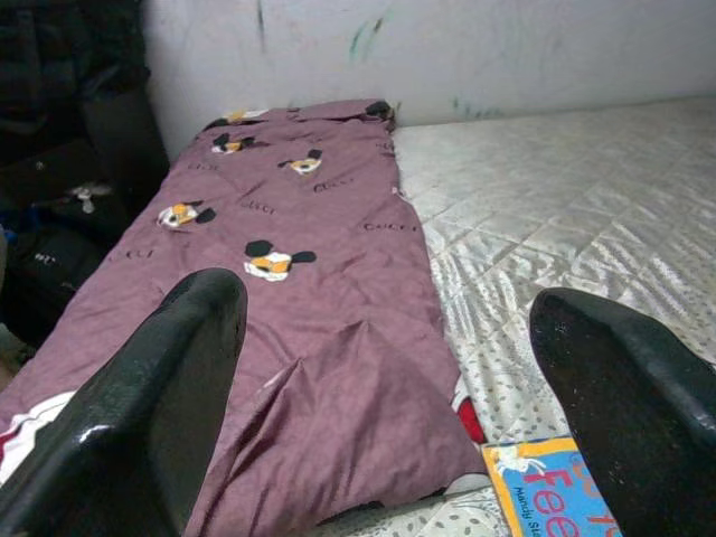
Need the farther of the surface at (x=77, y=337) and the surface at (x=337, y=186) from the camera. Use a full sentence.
Of the surface at (x=77, y=337) and the surface at (x=337, y=186), the more remote from the camera is the surface at (x=337, y=186).
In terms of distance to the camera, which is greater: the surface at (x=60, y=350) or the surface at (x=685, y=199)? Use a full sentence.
Ranking the surface at (x=60, y=350) and the surface at (x=685, y=199) by depth, the farther comes out as the surface at (x=685, y=199).
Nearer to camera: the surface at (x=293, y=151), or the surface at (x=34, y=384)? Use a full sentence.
Depth-wise, of the surface at (x=293, y=151) and the surface at (x=34, y=384), the nearer is the surface at (x=34, y=384).
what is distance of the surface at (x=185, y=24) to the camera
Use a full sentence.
Relative to the camera, the surface at (x=185, y=24) sits at a depth of 133.7 centimeters.
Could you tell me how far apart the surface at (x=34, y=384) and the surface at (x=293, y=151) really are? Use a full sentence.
The estimated distance from the surface at (x=293, y=151) to the surface at (x=34, y=384) is 83.5 centimeters.
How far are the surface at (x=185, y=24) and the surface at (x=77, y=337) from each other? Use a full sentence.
The Euclidean distance from the surface at (x=185, y=24) to the surface at (x=77, y=337) measures 105.5 centimeters.
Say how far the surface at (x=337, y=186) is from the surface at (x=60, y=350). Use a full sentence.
Taking depth into account, the surface at (x=337, y=186) and the surface at (x=60, y=350) are 62.3 centimeters apart.
